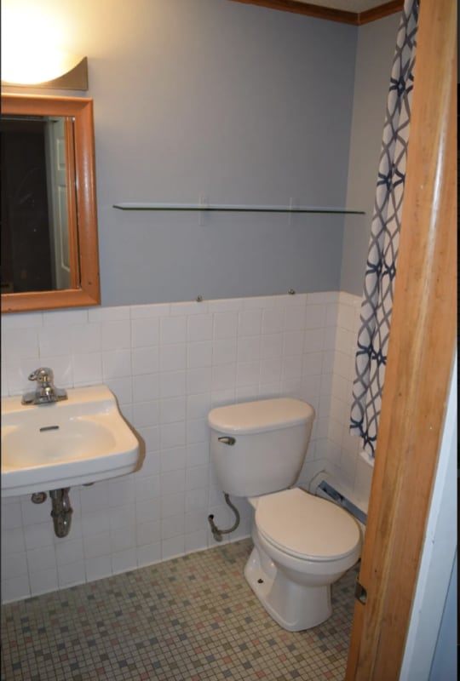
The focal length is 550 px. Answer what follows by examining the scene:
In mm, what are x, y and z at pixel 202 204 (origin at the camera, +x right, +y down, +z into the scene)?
(-109, -535, 2164)

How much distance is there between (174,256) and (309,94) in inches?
34.8

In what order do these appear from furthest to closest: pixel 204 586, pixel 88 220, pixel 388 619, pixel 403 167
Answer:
pixel 204 586 → pixel 88 220 → pixel 403 167 → pixel 388 619

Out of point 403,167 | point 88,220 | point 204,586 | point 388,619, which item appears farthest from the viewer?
point 204,586

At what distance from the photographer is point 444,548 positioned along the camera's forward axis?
922 millimetres

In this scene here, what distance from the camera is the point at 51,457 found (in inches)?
71.4

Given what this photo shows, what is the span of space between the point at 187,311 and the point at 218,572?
1174mm

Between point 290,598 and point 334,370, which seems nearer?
point 290,598

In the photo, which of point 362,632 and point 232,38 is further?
point 232,38

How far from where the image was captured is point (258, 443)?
2277 mm

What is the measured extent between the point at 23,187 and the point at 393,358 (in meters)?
1.29

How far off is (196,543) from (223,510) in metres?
0.20

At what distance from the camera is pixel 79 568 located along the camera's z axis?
7.57ft

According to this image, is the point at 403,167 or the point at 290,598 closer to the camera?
the point at 403,167

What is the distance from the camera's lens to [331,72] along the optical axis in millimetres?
2285

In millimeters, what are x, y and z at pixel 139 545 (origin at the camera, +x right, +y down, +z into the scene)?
(-400, 903, 2420)

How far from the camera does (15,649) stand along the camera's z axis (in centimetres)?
196

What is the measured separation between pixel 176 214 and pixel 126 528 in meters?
1.34

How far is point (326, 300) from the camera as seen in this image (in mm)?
2533

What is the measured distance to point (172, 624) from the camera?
84.7 inches

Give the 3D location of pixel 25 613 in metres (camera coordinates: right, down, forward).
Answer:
(-0.78, 1.04, 2.10)

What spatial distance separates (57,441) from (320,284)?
1.33 m

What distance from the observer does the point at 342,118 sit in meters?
2.36
